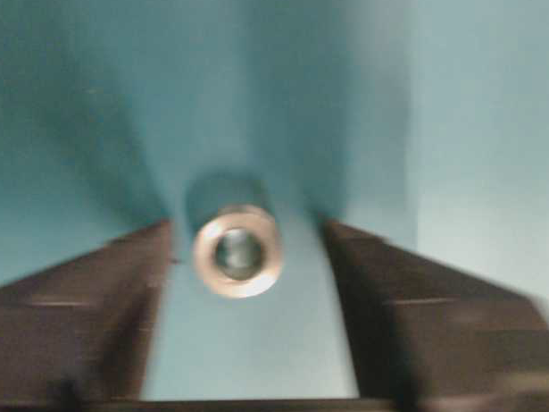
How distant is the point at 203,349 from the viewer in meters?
0.169

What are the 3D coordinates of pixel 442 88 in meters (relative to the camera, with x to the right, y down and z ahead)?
(0.045, -0.032, 0.153)

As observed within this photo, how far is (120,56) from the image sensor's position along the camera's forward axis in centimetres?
14.9

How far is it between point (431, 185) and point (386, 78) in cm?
3.2

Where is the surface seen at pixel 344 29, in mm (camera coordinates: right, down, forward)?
(18, -46, 149)

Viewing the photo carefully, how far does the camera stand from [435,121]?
15.5 centimetres

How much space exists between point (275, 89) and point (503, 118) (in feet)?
0.205

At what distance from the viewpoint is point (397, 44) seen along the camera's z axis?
15.0cm

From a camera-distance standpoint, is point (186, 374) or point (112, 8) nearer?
point (112, 8)

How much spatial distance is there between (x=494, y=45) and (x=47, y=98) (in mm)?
120

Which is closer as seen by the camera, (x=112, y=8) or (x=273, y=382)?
(x=112, y=8)

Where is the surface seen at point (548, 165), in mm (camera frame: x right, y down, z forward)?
(76, -11, 158)

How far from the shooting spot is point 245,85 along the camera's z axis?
0.497 feet

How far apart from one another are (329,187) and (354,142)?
1.4 centimetres

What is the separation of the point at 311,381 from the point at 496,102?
9.6 cm

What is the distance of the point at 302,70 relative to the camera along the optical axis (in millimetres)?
151

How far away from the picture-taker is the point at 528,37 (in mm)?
150

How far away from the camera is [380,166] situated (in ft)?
0.516

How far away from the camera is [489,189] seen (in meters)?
0.159

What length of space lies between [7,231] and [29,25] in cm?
5.7
